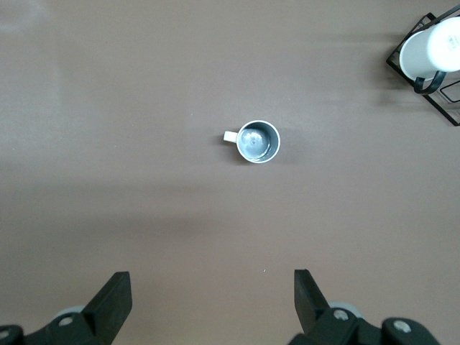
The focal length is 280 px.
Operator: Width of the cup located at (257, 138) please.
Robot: ~92 millimeters.
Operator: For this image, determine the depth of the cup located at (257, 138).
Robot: ~597 millimeters.
